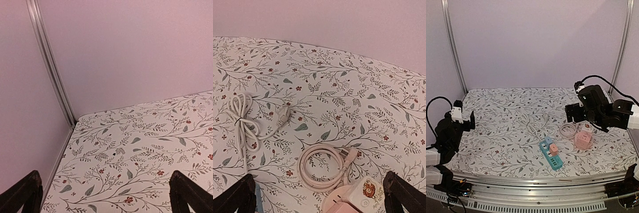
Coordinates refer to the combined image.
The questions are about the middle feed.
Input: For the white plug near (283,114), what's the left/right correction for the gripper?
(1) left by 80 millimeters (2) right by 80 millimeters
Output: (1)
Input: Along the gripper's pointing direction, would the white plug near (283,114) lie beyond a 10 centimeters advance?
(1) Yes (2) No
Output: (1)
